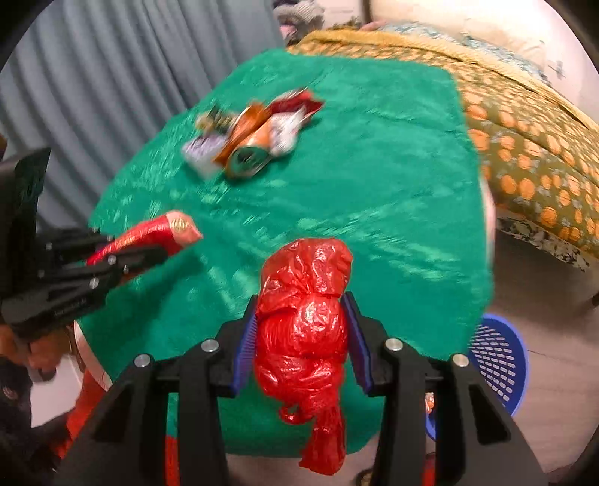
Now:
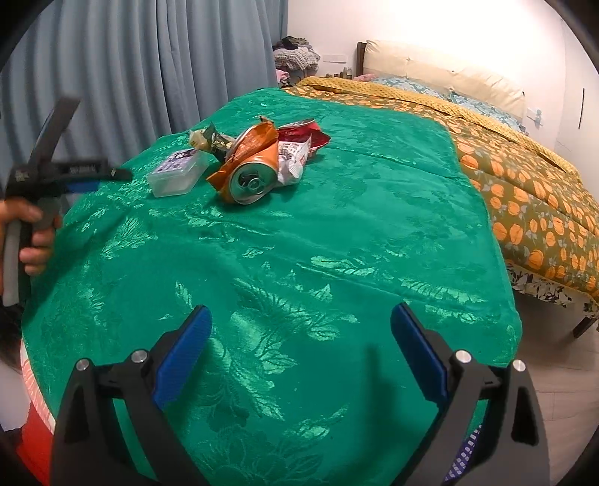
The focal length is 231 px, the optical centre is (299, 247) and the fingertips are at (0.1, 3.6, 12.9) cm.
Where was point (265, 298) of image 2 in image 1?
[259, 257]
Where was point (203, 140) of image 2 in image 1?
[209, 122]
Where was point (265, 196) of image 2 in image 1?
[264, 168]
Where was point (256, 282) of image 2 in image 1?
[253, 245]
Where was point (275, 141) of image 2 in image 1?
[267, 119]
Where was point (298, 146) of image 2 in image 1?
[291, 116]
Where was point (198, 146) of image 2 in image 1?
[205, 129]
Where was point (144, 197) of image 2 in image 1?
[164, 181]
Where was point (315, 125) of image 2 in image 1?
[307, 93]
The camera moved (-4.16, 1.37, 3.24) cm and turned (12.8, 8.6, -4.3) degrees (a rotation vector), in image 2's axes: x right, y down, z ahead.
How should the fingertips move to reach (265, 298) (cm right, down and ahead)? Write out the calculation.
In image 1: (259, 257)
Lens distortion: small
With the camera's turn undone = (259, 257) rotated by (-12.8, -8.6, 4.3) degrees = (217, 307)
Parallax in x = 217 - 265 = -48 px
Pixels from centre = 217 - 299 = -82 px
Depth = (focal length · move right - pixels from centre · move ahead) / parallax = (231 · (-4.16) - (-82) · 3.24) / (-48) = (-960.96 - (-265.68)) / (-48) = -695.28 / (-48) = 14.5 cm
Right of the camera = (x - centre x) · depth / focal length = (265 - 299) · 14.5 / 231 = -2.1 cm
Down from the camera = (y - centre y) · depth / focal length = (298 - 247) · 14.5 / 231 = 3.2 cm
Offset = (right, down, depth) - fingertips = (-2.1, 3.2, 14.5) - (0.1, 3.6, 12.9) = (-2.2, -0.4, 1.6) cm
Would the fingertips close on that exact spot? no
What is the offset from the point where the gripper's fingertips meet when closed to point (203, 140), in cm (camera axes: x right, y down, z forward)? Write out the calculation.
In image 1: (209, 122)
Lens distortion: too large to triangulate
Depth by eye ≈ 25.5 cm
Right of the camera ≈ -12.3 cm
Down from the camera ≈ -13.7 cm
Offset = (right, down, depth) - fingertips = (-12.3, -13.7, 25.5) - (0.1, 3.6, 12.9) = (-12.4, -17.3, 12.6) cm
Would the fingertips close on that exact spot? no
